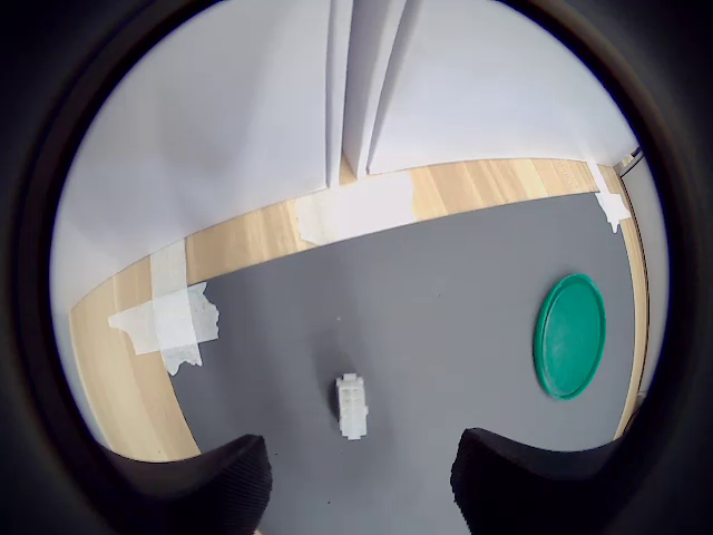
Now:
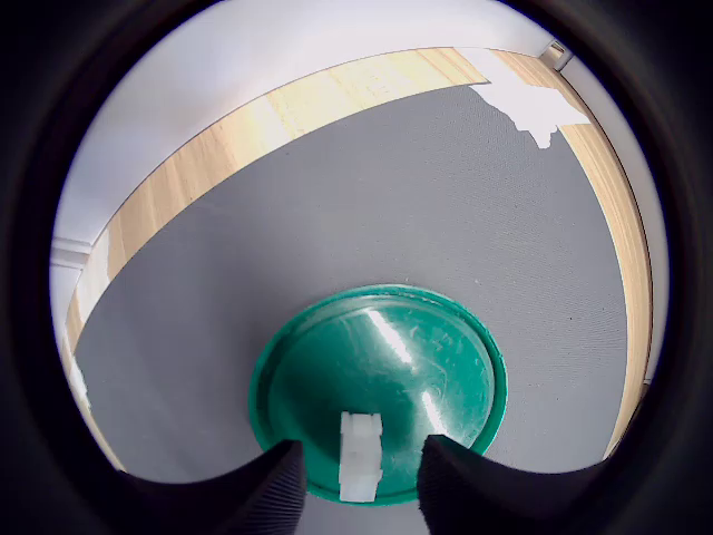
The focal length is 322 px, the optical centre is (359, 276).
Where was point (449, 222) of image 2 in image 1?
[592, 258]
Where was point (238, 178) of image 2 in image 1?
[532, 205]
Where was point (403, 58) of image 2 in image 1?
[573, 166]
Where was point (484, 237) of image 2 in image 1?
[599, 268]
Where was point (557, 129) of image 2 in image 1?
[619, 222]
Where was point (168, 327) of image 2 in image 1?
[493, 273]
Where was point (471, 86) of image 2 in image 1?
[595, 193]
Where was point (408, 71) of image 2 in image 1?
[577, 177]
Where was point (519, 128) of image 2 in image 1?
[608, 221]
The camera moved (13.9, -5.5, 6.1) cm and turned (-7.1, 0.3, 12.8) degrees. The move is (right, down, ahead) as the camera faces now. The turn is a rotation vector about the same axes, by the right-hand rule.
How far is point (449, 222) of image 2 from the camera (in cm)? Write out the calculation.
Same point in image 1: (592, 258)
Lens distortion: too large to triangulate
Depth ≈ 10.1 cm
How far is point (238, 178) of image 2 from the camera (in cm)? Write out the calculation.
Same point in image 1: (532, 205)
Lens distortion: too large to triangulate
Depth ≈ 9.9 cm
